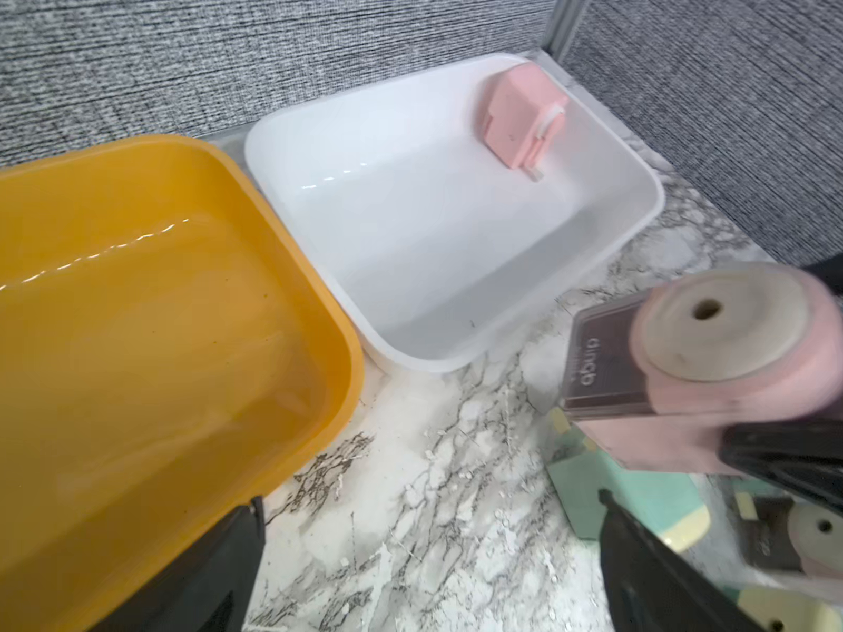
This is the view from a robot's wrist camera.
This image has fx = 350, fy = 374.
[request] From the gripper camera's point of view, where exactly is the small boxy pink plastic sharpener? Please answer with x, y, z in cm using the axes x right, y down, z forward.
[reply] (10.6, -20.0, 36.3)
